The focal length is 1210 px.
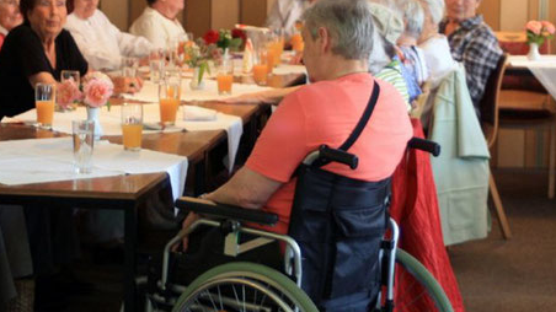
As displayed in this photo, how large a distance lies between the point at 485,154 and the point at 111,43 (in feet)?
9.70

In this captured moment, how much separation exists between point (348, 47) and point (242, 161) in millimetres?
2559

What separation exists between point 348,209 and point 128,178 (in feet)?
2.14

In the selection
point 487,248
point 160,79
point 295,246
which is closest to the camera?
point 295,246

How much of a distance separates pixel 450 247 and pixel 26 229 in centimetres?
263

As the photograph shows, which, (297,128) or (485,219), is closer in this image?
(297,128)

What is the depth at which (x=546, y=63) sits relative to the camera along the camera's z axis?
7476 millimetres

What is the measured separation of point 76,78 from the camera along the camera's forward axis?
191 inches

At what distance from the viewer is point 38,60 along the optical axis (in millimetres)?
5443

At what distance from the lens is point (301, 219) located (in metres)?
3.17

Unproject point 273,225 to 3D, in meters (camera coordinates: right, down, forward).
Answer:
(-0.01, 0.18, 3.22)

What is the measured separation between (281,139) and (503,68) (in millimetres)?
3541

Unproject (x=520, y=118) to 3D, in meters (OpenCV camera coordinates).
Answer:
(1.51, -0.23, 7.58)

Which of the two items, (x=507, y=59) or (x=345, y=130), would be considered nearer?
(x=345, y=130)

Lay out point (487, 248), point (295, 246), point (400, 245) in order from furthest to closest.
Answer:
point (487, 248) → point (400, 245) → point (295, 246)

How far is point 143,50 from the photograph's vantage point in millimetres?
7746

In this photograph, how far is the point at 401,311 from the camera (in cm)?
364

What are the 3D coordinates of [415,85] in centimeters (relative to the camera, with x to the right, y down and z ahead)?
(58, -30, 518)

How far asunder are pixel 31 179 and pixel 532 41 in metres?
4.82

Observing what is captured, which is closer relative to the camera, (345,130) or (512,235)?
(345,130)

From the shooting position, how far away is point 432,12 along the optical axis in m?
6.14

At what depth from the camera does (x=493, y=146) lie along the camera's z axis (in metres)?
9.04

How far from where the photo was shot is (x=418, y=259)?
3.76 m
